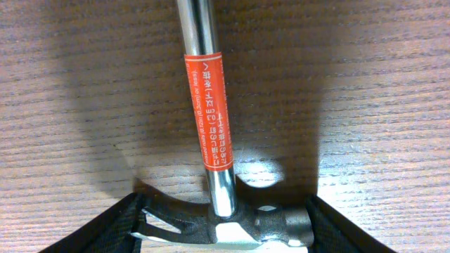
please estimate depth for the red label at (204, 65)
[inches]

About 2.5 in

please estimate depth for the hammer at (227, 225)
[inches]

About 3.3 in

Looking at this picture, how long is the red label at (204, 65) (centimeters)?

About 3.7 cm

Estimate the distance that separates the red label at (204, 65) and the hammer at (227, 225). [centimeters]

About 5.7 cm

